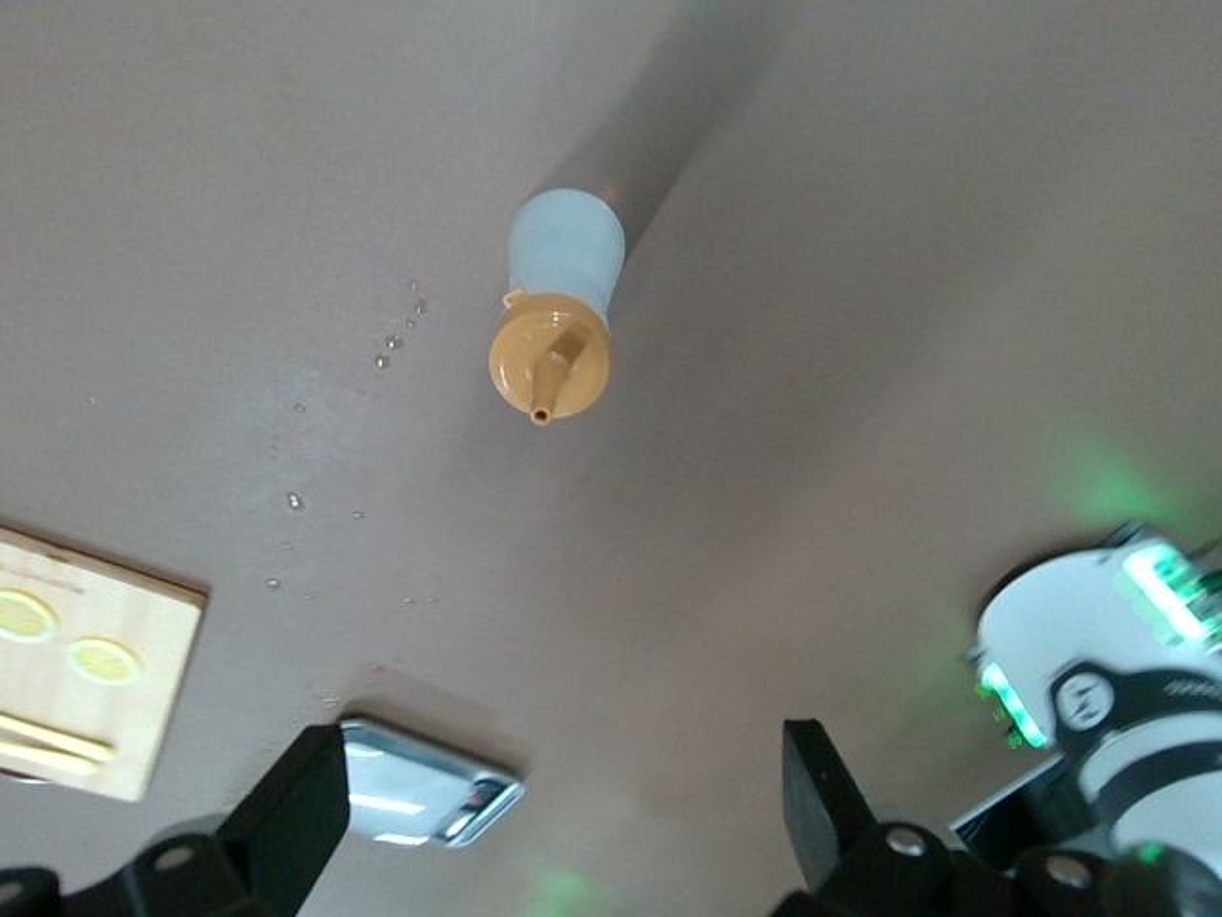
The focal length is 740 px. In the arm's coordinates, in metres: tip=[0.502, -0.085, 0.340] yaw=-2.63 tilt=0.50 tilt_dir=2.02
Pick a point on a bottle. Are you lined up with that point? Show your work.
Bottle: pixel (558, 287)
Spot straight below the gripper: (597, 348)
Gap right in the image ≈ -0.018 m
Gap up in the image ≈ 0.017 m
Image right, in the arm's axes = (cos(yaw), sin(yaw)) = (cos(-2.63), sin(-2.63)) = (-0.872, -0.490)
Image up, in the arm's axes = (-sin(yaw), cos(yaw)) = (0.490, -0.872)
Move = gap right * image right + gap up * image up = -0.018 * (-0.872, -0.490) + 0.017 * (0.490, -0.872) = (0.024, -0.006) m
Goal = tip + move = (0.502, -0.085) + (0.024, -0.006) = (0.526, -0.091) m
Distance to move = sqrt(0.024^2 + (-0.006)^2) = 0.025 m
Lined up (within 0.02 m)? 0.025 >= 0.02, so no
